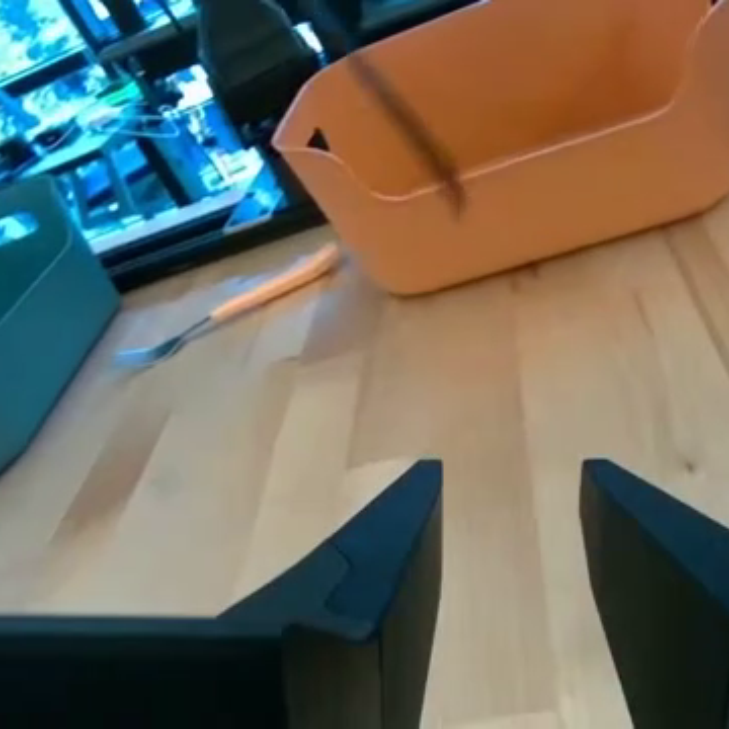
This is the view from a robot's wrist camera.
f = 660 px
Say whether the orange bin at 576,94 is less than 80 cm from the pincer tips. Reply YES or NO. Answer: YES.
